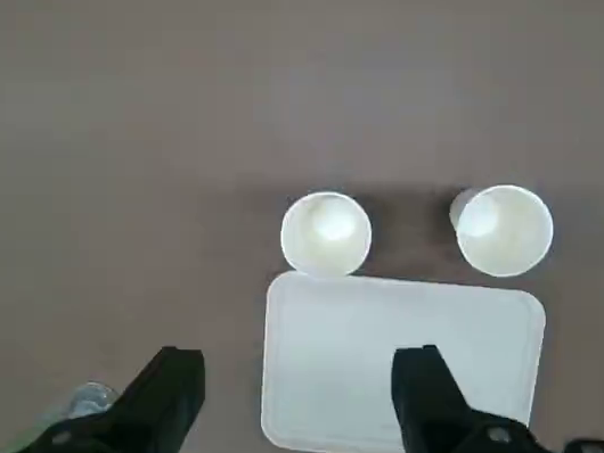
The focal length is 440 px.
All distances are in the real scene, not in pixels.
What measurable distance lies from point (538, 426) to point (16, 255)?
2.116ft

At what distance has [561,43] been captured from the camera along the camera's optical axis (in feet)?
1.385

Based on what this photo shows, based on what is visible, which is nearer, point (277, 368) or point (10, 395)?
point (277, 368)

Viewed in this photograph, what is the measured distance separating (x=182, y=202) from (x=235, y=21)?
0.204 metres

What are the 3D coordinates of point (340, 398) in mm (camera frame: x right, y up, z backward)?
(45, -201, -514)

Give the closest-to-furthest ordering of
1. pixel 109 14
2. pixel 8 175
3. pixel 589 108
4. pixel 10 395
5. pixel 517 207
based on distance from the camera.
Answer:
pixel 517 207
pixel 589 108
pixel 109 14
pixel 8 175
pixel 10 395

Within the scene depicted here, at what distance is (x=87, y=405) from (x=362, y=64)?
0.507 meters

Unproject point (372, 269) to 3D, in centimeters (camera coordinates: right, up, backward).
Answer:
(7.8, -4.7, -48.7)

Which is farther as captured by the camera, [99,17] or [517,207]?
[99,17]

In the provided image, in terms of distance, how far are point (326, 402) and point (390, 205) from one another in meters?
0.243

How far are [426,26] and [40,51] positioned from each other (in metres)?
0.422

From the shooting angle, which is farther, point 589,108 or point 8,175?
point 8,175

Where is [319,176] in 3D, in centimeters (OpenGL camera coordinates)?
(2.0, 5.4, -47.9)

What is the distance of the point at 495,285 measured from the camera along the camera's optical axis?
471mm

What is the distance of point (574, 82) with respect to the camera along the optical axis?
0.426 metres

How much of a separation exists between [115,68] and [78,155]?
0.353 feet

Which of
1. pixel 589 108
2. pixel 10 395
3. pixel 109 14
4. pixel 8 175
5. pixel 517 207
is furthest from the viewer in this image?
pixel 10 395

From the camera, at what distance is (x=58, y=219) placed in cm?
53.0

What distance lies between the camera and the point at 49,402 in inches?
22.55

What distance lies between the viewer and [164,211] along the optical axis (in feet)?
1.674

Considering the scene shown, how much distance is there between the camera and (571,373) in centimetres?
47.5

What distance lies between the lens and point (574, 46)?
0.421 m

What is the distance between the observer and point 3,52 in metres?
0.506
